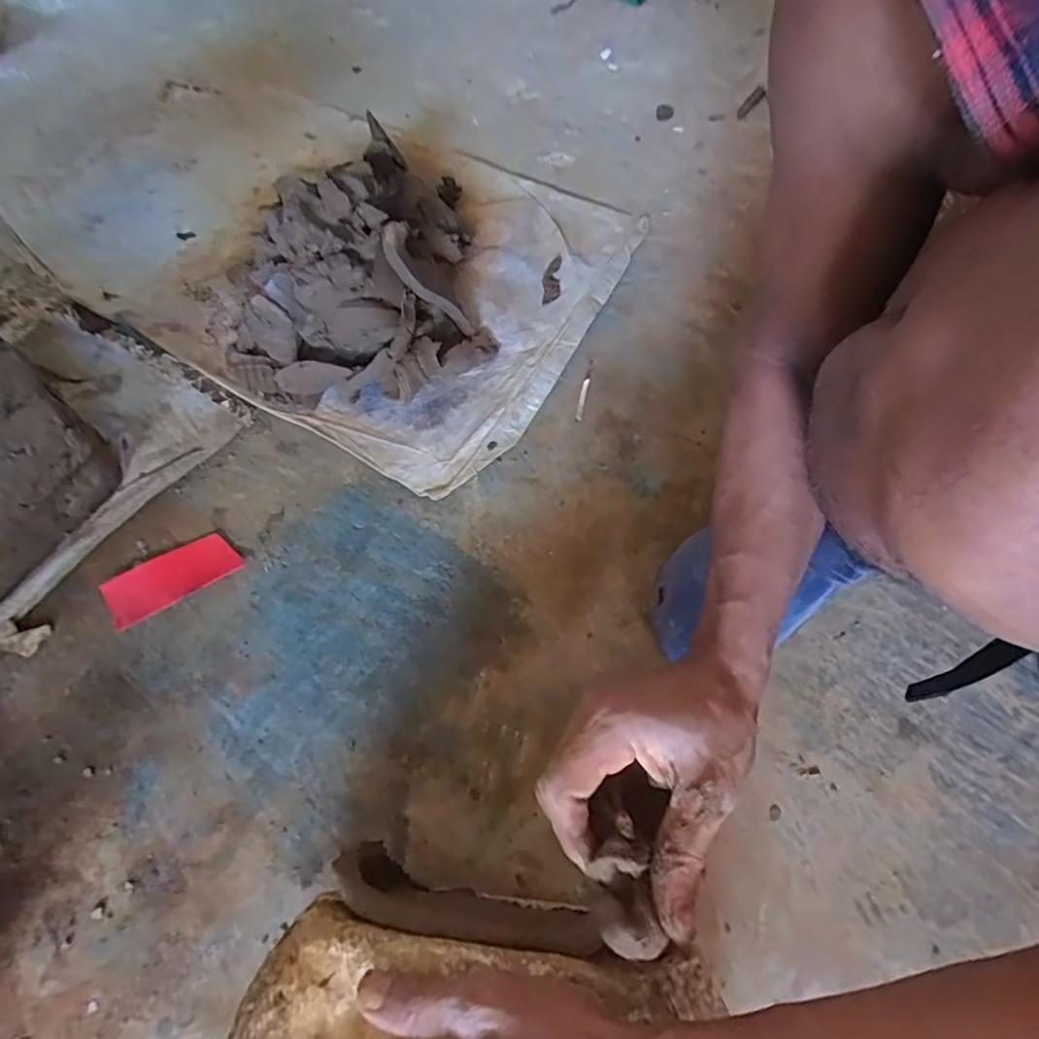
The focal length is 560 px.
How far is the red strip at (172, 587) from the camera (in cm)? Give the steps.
Edge pixels: (108, 609), (232, 545)
Physical size ≈ 12.1 cm
Size in the image = sqrt((232 - 108)^2 + (609 - 545)^2) = 140 px
Distance = focal length * physical size / size in the image = 560 * 12.1 / 140 = 48.4 cm
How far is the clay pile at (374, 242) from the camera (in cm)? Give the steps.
Edge pixels: (367, 113), (367, 388)
Physical size ≈ 28.6 cm
Size in the image = 388 - 113 = 275 px
Distance = focal length * physical size / size in the image = 560 * 28.6 / 275 = 58.2 cm
